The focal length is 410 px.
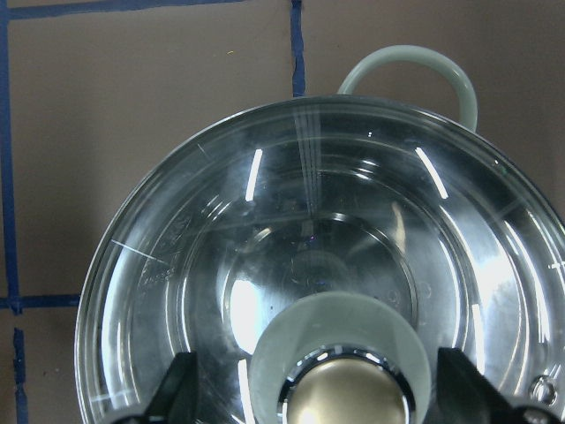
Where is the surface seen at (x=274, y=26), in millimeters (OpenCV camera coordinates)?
(-10, -146, 326)

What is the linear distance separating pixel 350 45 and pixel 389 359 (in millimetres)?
260

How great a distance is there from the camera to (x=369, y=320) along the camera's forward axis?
0.506ft

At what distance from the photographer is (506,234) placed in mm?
201

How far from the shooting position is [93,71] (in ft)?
1.088

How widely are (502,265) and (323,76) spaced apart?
0.195 m

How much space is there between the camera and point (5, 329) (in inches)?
13.16

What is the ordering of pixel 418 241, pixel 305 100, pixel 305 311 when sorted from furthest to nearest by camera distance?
pixel 418 241
pixel 305 100
pixel 305 311

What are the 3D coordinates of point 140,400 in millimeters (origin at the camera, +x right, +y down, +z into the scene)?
(-76, 98, 209)

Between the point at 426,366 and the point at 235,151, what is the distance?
0.131 meters

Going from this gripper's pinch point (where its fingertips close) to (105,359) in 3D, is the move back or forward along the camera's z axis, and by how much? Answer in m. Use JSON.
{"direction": "forward", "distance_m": 0.041}

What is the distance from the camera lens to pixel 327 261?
0.280 metres

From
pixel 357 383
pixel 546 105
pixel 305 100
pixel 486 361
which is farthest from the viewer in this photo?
pixel 546 105

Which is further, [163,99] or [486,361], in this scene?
[163,99]

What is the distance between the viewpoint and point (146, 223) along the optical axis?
0.205 m

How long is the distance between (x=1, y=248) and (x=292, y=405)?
312 mm

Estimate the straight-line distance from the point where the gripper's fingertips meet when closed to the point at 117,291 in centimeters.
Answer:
10.7

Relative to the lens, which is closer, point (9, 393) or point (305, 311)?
point (305, 311)

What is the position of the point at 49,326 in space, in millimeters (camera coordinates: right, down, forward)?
(-195, 96, 333)

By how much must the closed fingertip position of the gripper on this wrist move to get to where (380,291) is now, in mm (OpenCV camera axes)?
(52, -4, 117)

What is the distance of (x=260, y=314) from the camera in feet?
0.933

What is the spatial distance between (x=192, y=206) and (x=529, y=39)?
290mm

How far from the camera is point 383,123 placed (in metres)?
0.199

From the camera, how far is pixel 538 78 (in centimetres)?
31.7

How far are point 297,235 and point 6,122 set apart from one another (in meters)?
0.262

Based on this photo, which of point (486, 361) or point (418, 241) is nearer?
point (486, 361)

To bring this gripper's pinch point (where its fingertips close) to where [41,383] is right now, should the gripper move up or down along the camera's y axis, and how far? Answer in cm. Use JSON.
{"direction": "down", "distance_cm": 8.3}
